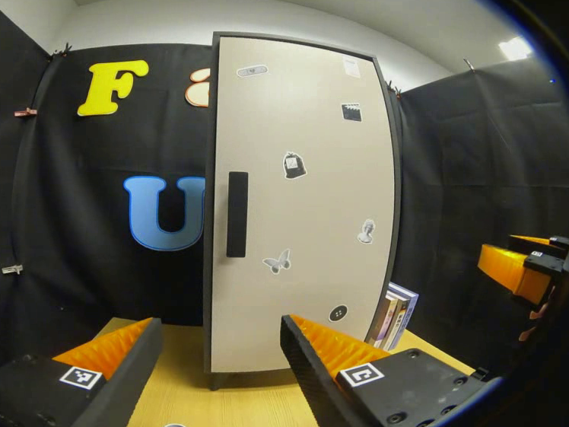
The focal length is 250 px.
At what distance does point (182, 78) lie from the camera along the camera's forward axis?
0.78 meters

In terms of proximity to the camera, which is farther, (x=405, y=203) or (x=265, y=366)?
(x=405, y=203)

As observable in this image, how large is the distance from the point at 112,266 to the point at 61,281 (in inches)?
9.77

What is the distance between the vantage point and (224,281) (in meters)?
0.40

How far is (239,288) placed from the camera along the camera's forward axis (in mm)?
406

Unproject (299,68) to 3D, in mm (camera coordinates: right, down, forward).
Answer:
(52, -326, 415)

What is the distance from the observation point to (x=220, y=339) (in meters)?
0.41

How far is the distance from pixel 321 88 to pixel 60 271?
1.07 m

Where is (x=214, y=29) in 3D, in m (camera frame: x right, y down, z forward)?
(-0.258, -1.020, 0.827)

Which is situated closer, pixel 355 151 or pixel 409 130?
pixel 355 151

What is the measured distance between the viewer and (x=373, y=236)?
1.521 feet

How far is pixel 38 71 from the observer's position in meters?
0.44

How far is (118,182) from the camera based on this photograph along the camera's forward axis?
0.69 metres

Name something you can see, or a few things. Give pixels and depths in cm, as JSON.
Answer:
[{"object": "dark handle", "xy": [236, 215], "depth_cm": 37.6}, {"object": "cabinet door", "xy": [311, 156], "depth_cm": 42.4}]

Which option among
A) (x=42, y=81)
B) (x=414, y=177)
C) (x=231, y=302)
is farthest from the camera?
(x=414, y=177)

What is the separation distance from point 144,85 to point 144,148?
1.032ft

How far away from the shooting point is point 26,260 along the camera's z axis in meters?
0.50

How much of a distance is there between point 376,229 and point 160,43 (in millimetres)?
1170
